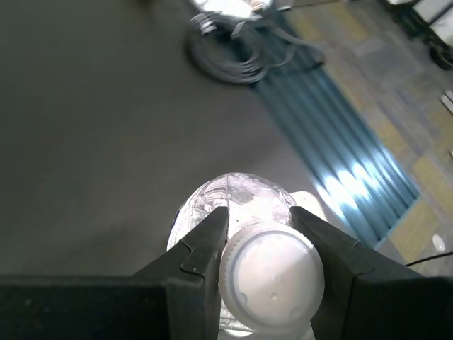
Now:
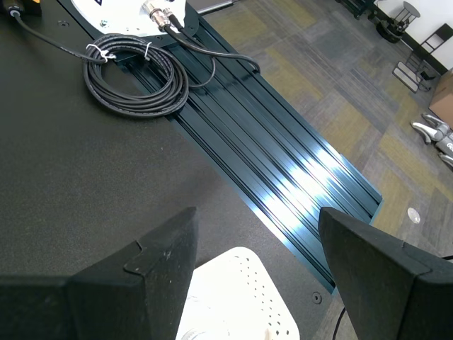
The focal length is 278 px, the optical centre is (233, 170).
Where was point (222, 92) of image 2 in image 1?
[294, 75]
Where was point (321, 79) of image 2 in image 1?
[365, 94]
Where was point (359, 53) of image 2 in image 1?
[407, 75]
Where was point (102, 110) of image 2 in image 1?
[198, 70]
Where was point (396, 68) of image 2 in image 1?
[444, 95]
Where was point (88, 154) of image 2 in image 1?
[185, 101]
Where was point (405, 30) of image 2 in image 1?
out of view
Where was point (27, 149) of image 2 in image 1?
[142, 87]
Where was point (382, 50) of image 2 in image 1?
[431, 75]
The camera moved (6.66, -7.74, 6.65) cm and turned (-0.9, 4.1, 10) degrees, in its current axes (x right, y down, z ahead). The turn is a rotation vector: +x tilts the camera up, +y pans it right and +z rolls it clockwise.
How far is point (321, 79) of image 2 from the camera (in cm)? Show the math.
Same point in image 1: (365, 94)
Lens distortion: small
With the camera's turn undone = (365, 94) rotated by (0.9, -4.1, -10) degrees = (327, 72)
Shift in y = 72 - 79 = -7 px, too small to triangulate
Estimated depth ≈ 191.2 cm
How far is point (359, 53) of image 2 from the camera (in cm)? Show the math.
Same point in image 1: (407, 75)
Lens distortion: small
With the camera's turn undone = (407, 75) rotated by (0.9, -4.1, -10) degrees = (363, 48)
Shift in y = 48 - 53 = -5 px, too small to triangulate
Estimated depth ≈ 234.2 cm
